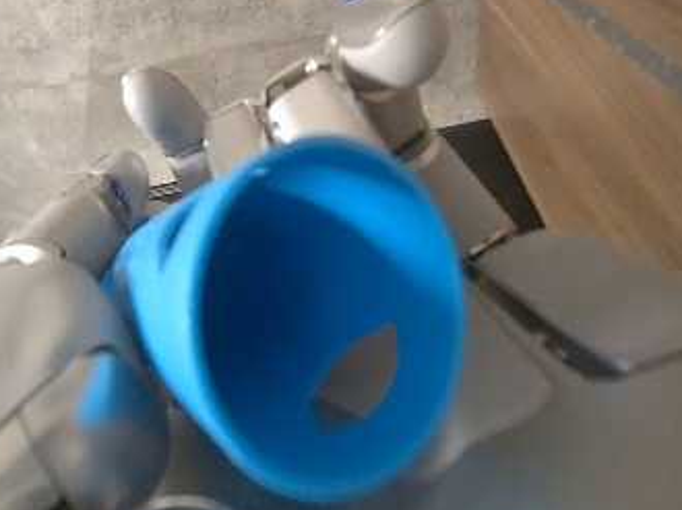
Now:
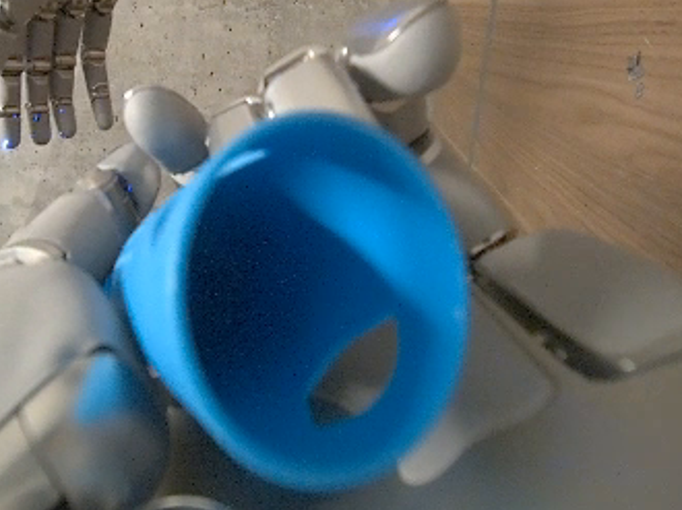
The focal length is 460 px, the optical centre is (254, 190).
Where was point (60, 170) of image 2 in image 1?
[105, 33]
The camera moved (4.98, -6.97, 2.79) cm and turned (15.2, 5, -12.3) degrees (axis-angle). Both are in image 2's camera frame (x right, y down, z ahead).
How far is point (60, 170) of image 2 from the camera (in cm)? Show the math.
Match in image 1: (105, 33)
Lens distortion: small, but non-square pixels can throw off triangulation
Depth ≈ 89.6 cm
